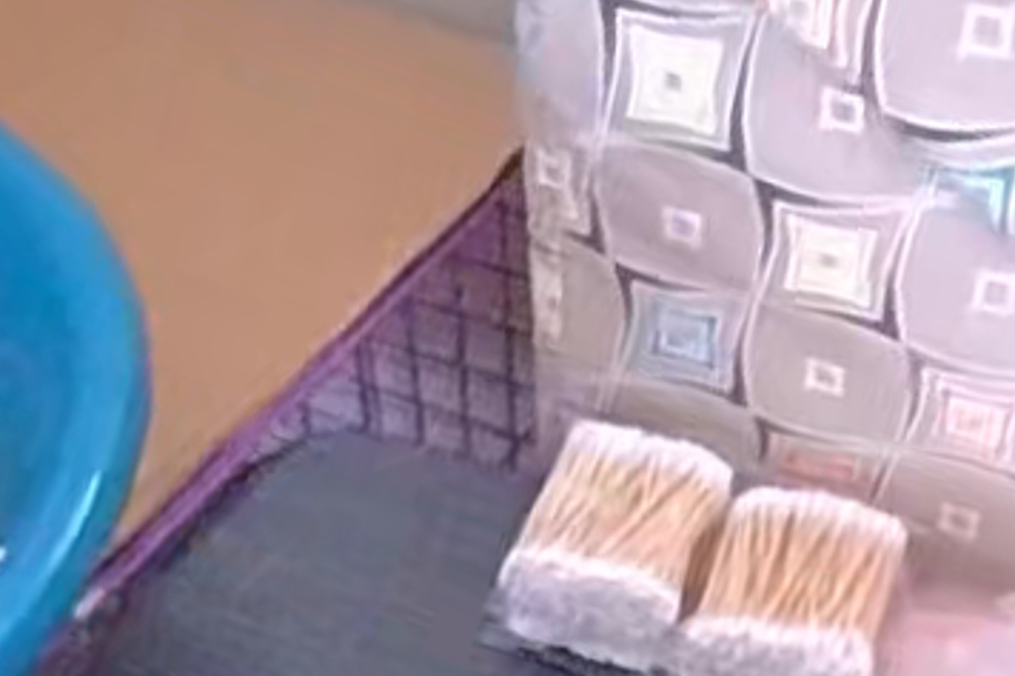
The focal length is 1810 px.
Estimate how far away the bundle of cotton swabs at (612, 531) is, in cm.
62.5
